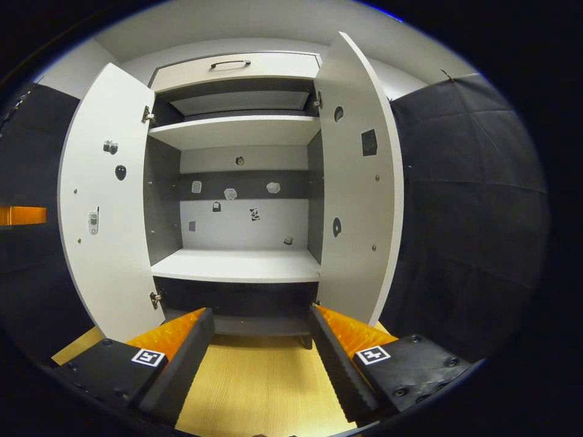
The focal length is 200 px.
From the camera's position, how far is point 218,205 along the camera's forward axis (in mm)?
679

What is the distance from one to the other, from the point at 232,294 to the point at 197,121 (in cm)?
68.1

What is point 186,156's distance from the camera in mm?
633

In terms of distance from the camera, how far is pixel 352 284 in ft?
0.94

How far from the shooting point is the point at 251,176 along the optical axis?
0.68 meters

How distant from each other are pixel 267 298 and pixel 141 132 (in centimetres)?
74.5

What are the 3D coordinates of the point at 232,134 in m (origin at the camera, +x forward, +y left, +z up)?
(0.518, 0.169, 0.291)

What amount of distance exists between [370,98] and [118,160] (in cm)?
48.2

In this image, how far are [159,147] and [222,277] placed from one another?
48.7cm

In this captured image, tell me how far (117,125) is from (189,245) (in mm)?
571

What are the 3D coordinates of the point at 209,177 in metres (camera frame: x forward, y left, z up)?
(0.659, 0.300, 0.176)

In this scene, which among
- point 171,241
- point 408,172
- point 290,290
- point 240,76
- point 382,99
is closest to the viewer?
point 382,99

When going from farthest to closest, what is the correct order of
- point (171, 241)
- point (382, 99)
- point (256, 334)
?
point (171, 241) > point (256, 334) > point (382, 99)

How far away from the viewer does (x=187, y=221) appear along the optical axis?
671mm

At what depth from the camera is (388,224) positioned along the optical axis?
20.6 centimetres

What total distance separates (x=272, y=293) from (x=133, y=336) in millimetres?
536

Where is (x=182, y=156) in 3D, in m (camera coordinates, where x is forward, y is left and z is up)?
(0.631, 0.411, 0.280)

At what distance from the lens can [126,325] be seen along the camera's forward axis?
0.26 m

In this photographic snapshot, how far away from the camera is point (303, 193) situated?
0.71 m

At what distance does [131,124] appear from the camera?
0.954 feet

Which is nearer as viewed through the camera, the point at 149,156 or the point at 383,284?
the point at 383,284

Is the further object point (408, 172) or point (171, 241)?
point (408, 172)

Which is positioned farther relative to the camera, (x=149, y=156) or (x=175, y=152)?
(x=175, y=152)
